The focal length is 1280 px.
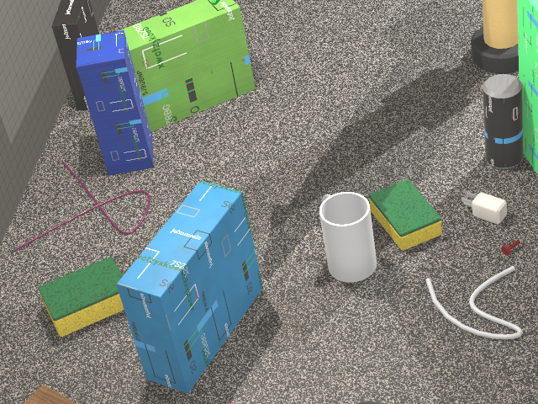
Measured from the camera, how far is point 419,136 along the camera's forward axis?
75.07 inches

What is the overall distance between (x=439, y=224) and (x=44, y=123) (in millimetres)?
909

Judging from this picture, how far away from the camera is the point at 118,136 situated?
6.227 ft

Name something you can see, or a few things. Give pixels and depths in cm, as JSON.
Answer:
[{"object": "plug", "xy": [487, 207], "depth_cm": 173.4}]

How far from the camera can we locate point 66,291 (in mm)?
1713

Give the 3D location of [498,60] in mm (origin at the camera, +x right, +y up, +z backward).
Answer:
(352, 218, -1972)

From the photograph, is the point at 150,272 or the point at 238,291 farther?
the point at 238,291

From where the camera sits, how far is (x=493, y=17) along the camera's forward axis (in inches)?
76.68

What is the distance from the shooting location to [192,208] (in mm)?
1594

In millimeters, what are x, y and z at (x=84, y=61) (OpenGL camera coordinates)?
(-261, 198, -1816)

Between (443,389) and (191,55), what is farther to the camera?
(191,55)

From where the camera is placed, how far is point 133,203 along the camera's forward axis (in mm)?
1889

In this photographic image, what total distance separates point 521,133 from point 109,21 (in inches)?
32.36

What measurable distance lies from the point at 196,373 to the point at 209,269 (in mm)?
136

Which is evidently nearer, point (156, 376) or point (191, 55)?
point (156, 376)

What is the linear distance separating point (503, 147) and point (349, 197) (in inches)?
10.15

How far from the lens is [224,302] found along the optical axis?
1.63 meters

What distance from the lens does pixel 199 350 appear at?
1.60 m
